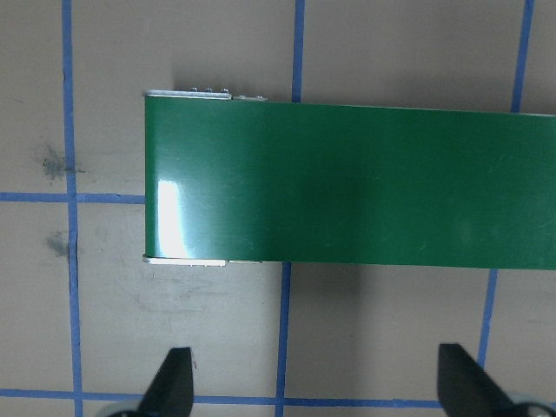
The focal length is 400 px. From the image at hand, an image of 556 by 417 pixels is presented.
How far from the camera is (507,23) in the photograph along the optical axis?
42.8cm

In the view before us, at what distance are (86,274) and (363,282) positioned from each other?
315 millimetres

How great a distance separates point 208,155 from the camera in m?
0.369

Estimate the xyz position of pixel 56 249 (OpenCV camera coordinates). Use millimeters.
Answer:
(-253, 49, 448)

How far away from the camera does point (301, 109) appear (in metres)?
0.366

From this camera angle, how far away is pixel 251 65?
1.397ft

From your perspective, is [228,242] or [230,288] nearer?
[228,242]

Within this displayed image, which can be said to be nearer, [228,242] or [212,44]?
[228,242]

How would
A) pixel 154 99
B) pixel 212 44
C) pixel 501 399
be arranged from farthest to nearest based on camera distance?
pixel 212 44
pixel 154 99
pixel 501 399

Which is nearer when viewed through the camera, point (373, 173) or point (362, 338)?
point (373, 173)

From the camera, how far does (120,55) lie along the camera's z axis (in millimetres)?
420

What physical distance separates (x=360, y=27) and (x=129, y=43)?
24.3 cm

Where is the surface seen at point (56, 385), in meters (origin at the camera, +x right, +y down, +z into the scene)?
(-0.267, 0.211, 0.471)

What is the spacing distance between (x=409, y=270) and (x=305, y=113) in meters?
0.224

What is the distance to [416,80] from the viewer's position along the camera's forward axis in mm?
433

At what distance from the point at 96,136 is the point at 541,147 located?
17.65 inches

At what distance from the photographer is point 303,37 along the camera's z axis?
0.423 metres

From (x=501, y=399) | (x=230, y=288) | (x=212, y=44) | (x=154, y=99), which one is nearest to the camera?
(x=501, y=399)

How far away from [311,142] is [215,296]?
0.697ft

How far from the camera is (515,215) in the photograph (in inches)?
15.20

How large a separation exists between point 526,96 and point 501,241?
0.564 feet

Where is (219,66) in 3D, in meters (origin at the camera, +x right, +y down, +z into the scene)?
(-0.067, -0.148, 0.425)

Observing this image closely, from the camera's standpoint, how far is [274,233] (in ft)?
1.244
